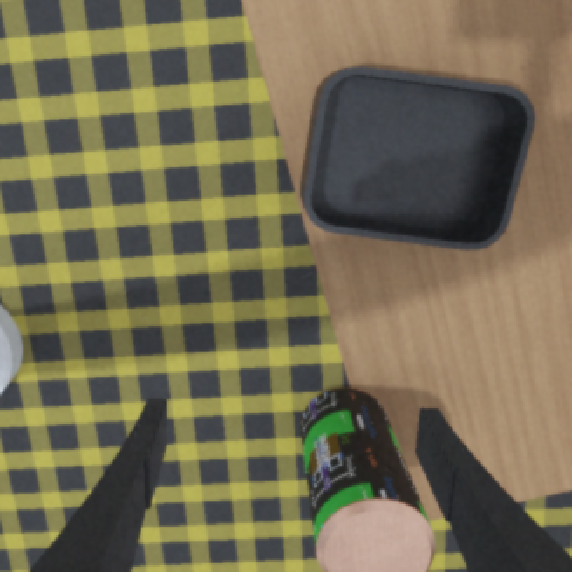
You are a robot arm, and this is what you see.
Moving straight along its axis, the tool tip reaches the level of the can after 13.5 cm.
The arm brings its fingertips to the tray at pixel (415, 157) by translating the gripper 9.5 cm right, 4.3 cm up and 24.5 cm forward.
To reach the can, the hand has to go right.
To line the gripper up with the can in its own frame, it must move 13.0 cm down.
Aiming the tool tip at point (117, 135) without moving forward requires 10.4 cm left and 5.8 cm up.
